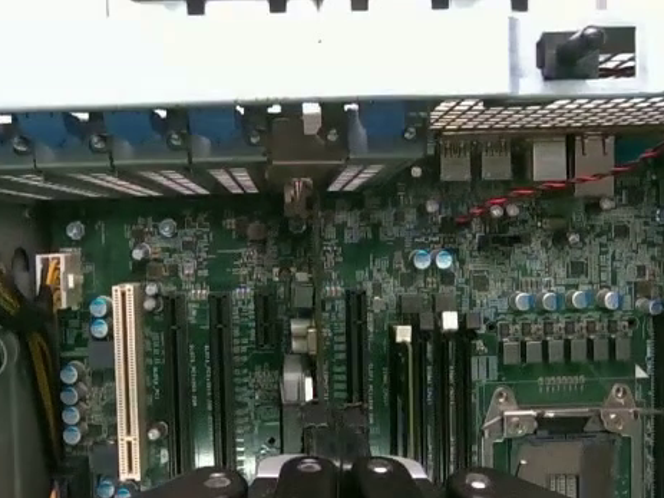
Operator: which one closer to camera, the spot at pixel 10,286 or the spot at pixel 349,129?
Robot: I'd say the spot at pixel 349,129.
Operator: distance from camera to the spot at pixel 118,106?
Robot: That's 10.6 centimeters.
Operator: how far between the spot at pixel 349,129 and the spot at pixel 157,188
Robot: I'd say 9.6 centimeters.
